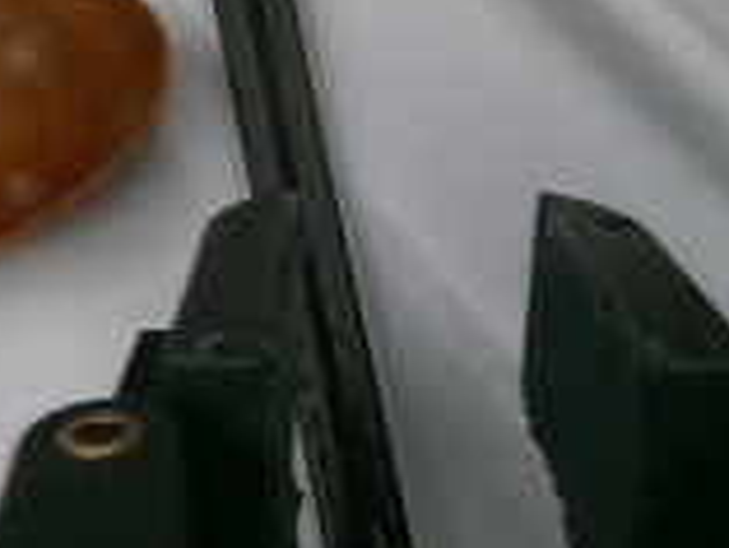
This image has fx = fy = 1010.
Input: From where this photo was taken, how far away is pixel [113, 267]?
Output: It's 13.1 cm away.
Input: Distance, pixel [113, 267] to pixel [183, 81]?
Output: That's roughly 2.8 cm.
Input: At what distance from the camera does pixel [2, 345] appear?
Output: Around 12.8 cm.
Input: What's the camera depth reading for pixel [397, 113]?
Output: About 13.7 cm from the camera.
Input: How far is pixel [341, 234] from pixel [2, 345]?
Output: It comes to 4.6 cm.
